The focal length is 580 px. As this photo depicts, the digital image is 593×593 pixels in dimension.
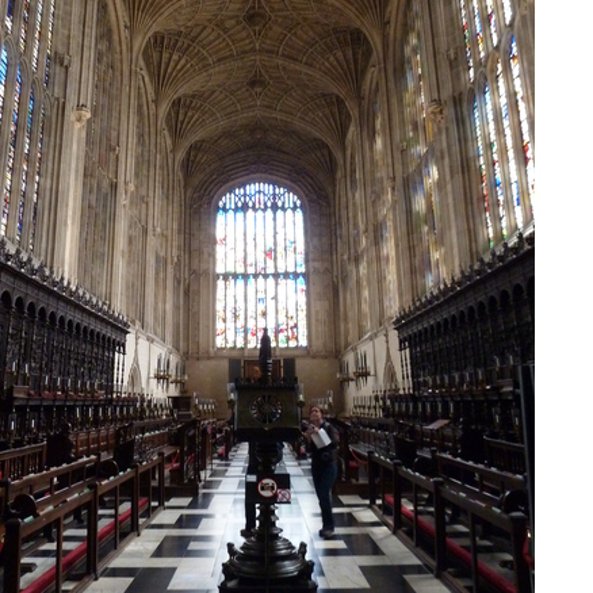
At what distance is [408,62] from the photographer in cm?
1905

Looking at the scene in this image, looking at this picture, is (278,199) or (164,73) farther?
(278,199)

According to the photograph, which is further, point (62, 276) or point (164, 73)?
point (164, 73)

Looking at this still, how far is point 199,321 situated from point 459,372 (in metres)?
23.4

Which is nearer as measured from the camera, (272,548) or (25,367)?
(272,548)

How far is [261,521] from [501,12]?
36.3 ft

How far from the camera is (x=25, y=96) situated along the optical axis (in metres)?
11.8

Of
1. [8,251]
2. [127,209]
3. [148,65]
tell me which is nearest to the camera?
[8,251]

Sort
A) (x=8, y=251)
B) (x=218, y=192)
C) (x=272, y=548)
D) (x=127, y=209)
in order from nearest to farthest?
(x=272, y=548), (x=8, y=251), (x=127, y=209), (x=218, y=192)

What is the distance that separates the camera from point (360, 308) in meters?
27.7

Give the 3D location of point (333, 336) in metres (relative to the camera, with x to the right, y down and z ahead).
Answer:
(2.13, 2.29, 34.03)

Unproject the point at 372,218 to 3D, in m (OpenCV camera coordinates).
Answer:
(3.09, -3.16, 23.67)

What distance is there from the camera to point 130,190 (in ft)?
65.7

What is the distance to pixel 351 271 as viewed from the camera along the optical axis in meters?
29.5

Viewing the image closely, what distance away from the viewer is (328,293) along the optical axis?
3445cm

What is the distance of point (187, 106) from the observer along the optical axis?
28.1m

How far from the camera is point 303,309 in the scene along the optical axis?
114ft

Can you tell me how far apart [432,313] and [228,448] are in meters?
8.40

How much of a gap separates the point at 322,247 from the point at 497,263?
25.1 metres

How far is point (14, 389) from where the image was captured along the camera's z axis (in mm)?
7960

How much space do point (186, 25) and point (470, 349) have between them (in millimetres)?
17274

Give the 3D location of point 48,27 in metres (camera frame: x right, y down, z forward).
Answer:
(-5.87, -6.36, 13.19)

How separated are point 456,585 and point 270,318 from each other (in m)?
30.1
